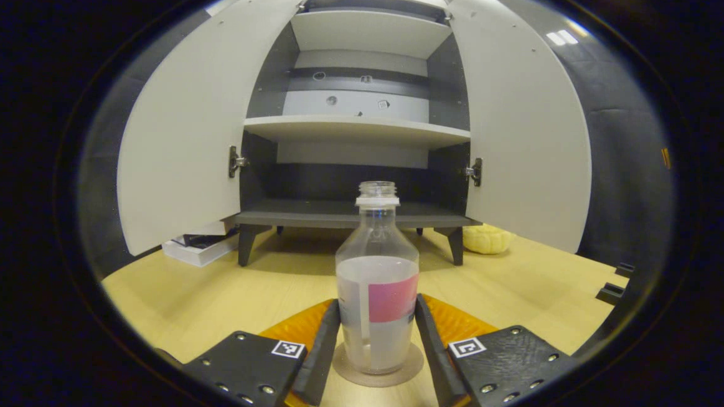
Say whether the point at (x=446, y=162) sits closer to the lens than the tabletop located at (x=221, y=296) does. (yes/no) no
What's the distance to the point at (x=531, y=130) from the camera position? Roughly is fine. 20 cm
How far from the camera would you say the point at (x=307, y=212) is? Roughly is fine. 40 cm
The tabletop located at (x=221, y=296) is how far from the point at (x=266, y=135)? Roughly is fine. 41 cm
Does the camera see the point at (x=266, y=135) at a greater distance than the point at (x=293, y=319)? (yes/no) yes
